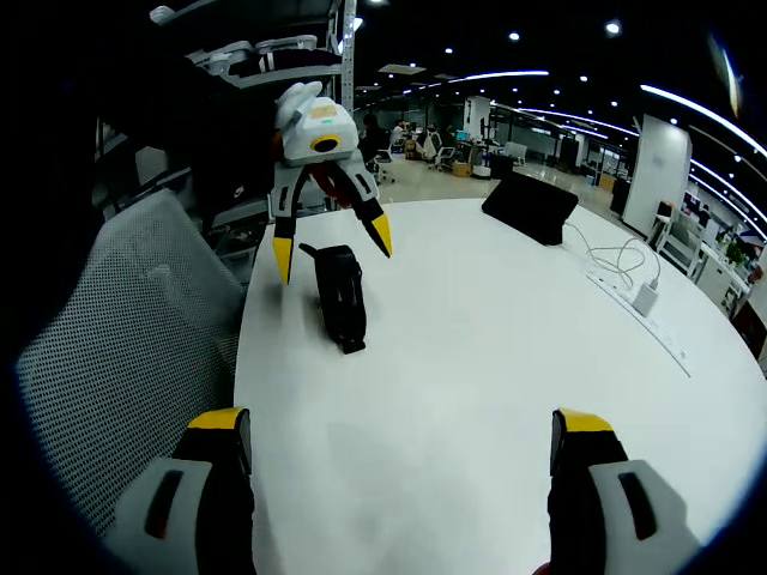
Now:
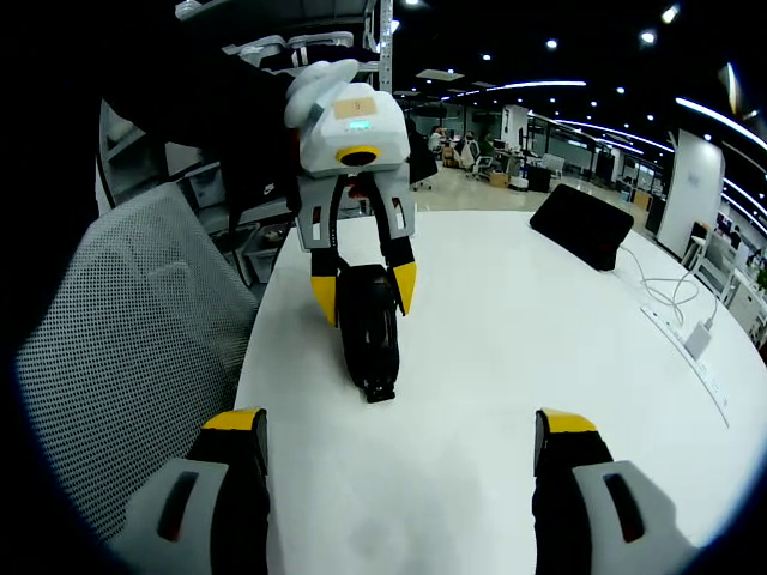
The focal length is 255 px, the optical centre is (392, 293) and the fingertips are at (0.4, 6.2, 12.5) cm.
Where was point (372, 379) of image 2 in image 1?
[346, 333]
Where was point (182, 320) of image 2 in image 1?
[181, 314]
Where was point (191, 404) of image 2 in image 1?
[189, 392]
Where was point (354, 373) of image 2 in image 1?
[331, 331]
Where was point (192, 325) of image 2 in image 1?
[190, 318]
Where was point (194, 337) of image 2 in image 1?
[193, 329]
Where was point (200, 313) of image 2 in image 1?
[197, 307]
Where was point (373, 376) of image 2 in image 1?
[346, 330]
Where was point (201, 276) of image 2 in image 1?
[197, 272]
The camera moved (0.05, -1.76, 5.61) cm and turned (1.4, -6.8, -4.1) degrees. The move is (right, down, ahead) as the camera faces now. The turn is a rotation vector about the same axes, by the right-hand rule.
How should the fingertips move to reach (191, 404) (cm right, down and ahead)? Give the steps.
Match in image 1: (189, 392)
Lens distortion: too large to triangulate
Depth by eye ~ 16.7 cm
Right of the camera ~ -19.1 cm
Down from the camera ~ 10.5 cm
Offset = (right, down, depth) - fingertips = (-19.1, 10.5, 16.7) - (0.4, 6.2, 12.5) = (-19.5, 4.3, 4.2) cm
Between the fingers? no
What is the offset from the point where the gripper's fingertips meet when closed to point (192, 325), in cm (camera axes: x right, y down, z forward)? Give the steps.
Match in image 1: (190, 318)
Lens distortion: noticeable, but triangulation still works here
With the camera's turn undone = (190, 318) rotated by (-1.4, 6.8, 4.1) degrees = (234, 310)
Shift in x = 234 - 192 = 42 px
Pixels from centre = 234 - 392 = -158 px
Depth = (focal length * move right - pixels from centre * move ahead) / shift = (255 * 0.05 - (-158) * 5.61) / 42 = (12.75 - (-886.38)) / 42 = 899.13 / 42 = 21.4 cm
Right of the camera ~ -22.0 cm
Down from the camera ~ 3.5 cm
Offset = (right, down, depth) - fingertips = (-22.0, 3.5, 21.4) - (0.4, 6.2, 12.5) = (-22.4, -2.7, 8.9) cm
Between the fingers? no
